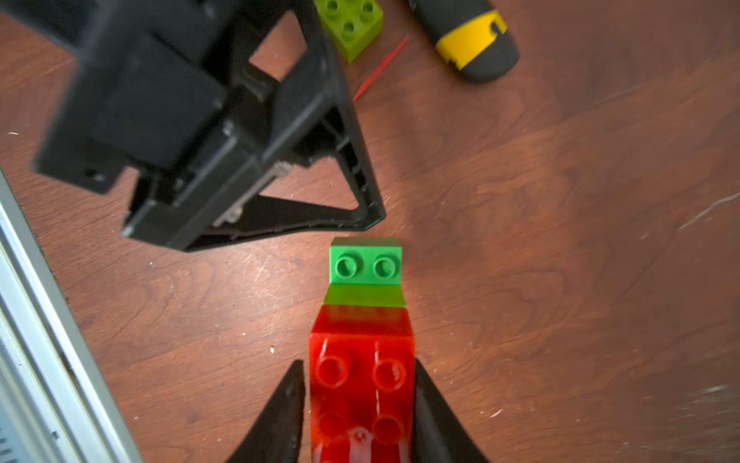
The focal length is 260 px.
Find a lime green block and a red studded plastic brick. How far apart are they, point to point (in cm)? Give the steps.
Lime green block: pixel (350, 18), depth: about 17.0 cm
Red studded plastic brick: pixel (360, 343), depth: about 7.6 cm
Gap across the image: about 15.9 cm
Depth gap = 17.0 - 7.6 = 9.4 cm
Straight-line distance = sqrt(gap across the image^2 + depth gap^2) = sqrt(15.9^2 + 9.4^2) = 18.5 cm
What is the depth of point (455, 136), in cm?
19.4
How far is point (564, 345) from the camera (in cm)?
21.8
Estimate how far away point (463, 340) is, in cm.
22.0
